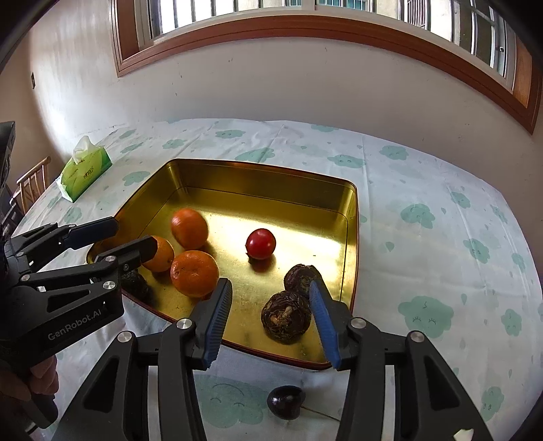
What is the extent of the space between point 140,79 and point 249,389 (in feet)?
3.191

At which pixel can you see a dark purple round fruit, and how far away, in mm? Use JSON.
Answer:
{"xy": [285, 402], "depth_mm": 103}

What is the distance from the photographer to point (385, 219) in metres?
0.234

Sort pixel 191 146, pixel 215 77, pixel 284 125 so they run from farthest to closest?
pixel 215 77 → pixel 284 125 → pixel 191 146

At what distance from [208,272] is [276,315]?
0.065 m

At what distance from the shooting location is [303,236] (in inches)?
8.71

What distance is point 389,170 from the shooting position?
12.16 inches

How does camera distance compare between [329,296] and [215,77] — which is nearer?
[329,296]

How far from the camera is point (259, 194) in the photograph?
0.259 meters

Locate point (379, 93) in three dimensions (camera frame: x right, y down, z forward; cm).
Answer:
(27.8, -34.8, 39.6)

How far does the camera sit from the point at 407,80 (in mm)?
335

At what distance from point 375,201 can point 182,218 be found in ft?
0.782

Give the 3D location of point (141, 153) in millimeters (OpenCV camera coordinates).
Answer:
(-296, -176, 389)

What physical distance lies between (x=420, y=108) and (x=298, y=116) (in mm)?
347

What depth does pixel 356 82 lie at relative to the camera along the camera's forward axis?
0.399m

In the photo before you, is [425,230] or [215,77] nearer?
[425,230]

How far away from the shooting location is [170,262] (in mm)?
186

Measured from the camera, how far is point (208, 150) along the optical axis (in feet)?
1.186
